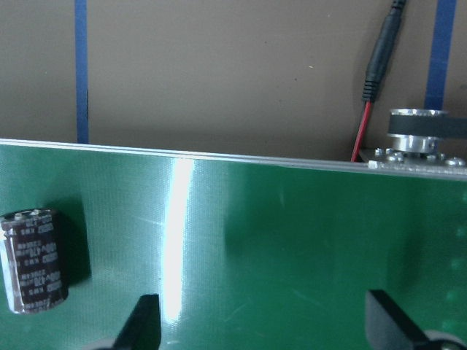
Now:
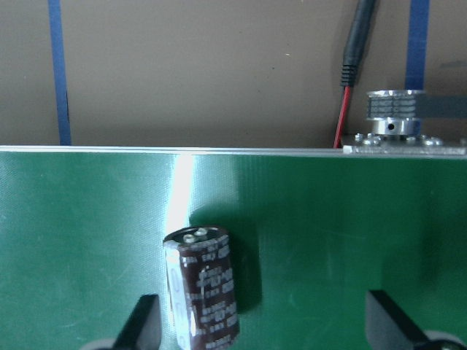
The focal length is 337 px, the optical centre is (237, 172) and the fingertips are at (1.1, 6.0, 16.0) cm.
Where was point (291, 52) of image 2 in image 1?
[314, 64]
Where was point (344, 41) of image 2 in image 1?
[368, 57]
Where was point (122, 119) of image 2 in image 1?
[141, 120]
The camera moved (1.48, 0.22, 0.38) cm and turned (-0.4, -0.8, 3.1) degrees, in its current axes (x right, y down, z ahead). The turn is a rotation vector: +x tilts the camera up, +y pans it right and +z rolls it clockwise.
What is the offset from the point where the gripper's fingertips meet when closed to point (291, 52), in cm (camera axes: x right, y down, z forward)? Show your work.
Same point in image 1: (314, 64)
Lens distortion: small
Corrected for the turn = (314, 64) rotated by (0.4, 0.8, -3.1) degrees = (313, 57)
Shift in x = 313 - 291 = 22 px
Pixels from centre = 313 - 237 = 76 px
Depth = (focal length × move right - pixels from centre × move ahead) / shift = (337 × 1.48 - 76 × 0.38) / 22 = (498.76 - 28.88) / 22 = 469.88 / 22 = 21.4 cm
Right of the camera = (x - centre x) × depth / focal length = (291 - 237) × 21.4 / 337 = 3.4 cm
Down from the camera = (y - centre y) × depth / focal length = (52 - 172) × 21.4 / 337 = -7.6 cm
Offset = (right, down, depth) - fingertips = (3.4, -7.6, 21.4) - (1.1, 6.0, 16.0) = (2.3, -13.6, 5.4) cm
Would closing now pinch that exact spot? no
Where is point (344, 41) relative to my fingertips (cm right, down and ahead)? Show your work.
Same point in image 1: (368, 57)
Lens distortion: small
Corrected for the turn = (368, 57) rotated by (0.4, 0.8, -3.1) degrees = (367, 47)
Shift in x = 367 - 344 = 23 px
Pixels from centre = 367 - 237 = 130 px
Depth = (focal length × move right - pixels from centre × move ahead) / shift = (337 × 1.48 - 130 × 0.38) / 23 = (498.76 - 49.4) / 23 = 449.36 / 23 = 19.5 cm
Right of the camera = (x - centre x) × depth / focal length = (344 - 237) × 19.5 / 337 = 6.2 cm
Down from the camera = (y - centre y) × depth / focal length = (41 - 172) × 19.5 / 337 = -7.6 cm
Offset = (right, down, depth) - fingertips = (6.2, -7.6, 19.5) - (1.1, 6.0, 16.0) = (5.1, -13.6, 3.5) cm
Would closing now pinch that exact spot? no
